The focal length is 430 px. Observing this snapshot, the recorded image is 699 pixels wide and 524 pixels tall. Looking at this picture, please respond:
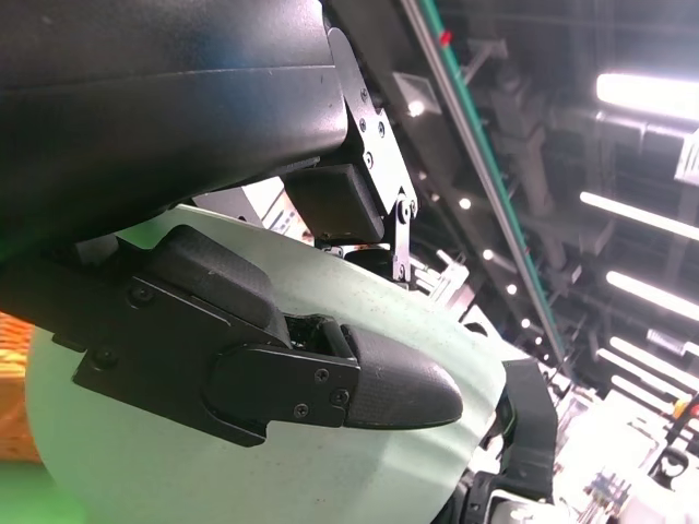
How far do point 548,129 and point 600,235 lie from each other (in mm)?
1405

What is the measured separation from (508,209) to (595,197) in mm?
979

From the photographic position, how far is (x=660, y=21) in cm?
261.4

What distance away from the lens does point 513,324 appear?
5977 mm

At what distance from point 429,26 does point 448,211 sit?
8.782 ft

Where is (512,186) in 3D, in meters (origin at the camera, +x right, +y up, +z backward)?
(1.689, 0.835, -4.663)

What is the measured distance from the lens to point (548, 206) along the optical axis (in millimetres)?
4593

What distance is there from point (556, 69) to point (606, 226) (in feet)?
5.94

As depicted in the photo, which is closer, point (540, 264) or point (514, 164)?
point (514, 164)

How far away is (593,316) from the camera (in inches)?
220.02

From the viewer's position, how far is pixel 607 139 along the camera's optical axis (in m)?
3.50

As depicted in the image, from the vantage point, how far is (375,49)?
4.16m

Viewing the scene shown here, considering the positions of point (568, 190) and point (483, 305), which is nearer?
point (568, 190)

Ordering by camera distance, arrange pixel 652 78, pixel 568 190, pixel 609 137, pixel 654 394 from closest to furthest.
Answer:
pixel 652 78 < pixel 609 137 < pixel 568 190 < pixel 654 394

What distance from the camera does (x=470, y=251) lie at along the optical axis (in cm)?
590.9

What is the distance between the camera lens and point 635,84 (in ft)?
9.85

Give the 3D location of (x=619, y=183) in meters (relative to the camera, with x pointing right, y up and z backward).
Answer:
(2.336, 0.702, -3.784)

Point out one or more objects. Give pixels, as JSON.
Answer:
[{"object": "outer wall", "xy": [327, 469]}]
